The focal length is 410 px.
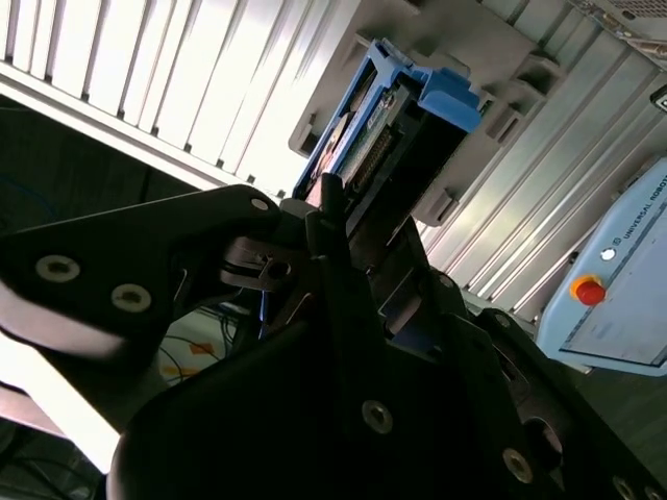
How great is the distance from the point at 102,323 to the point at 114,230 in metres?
0.02

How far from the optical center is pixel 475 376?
85 millimetres

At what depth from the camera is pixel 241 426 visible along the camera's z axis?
6.3 centimetres

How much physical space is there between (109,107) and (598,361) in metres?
0.71

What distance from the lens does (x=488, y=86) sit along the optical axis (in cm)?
42.0

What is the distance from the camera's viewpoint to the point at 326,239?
0.11m

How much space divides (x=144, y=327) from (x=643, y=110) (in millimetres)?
541

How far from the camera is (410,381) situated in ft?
0.27

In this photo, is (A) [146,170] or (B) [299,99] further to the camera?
(A) [146,170]

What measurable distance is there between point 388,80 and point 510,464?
0.418ft

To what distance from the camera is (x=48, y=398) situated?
70 millimetres

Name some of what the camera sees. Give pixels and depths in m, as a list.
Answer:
- disk (388,129): 0.137 m
- pendant (614,303): 0.520 m

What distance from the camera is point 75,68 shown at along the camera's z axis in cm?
43.3

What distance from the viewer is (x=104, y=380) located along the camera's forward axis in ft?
0.22

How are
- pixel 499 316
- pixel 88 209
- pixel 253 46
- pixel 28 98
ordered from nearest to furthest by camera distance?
pixel 499 316, pixel 253 46, pixel 28 98, pixel 88 209

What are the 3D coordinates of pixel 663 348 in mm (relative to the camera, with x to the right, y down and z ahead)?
(466, 142, 575)

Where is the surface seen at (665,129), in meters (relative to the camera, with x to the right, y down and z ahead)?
(0.363, -0.129, 0.445)

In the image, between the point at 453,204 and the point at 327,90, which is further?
the point at 453,204
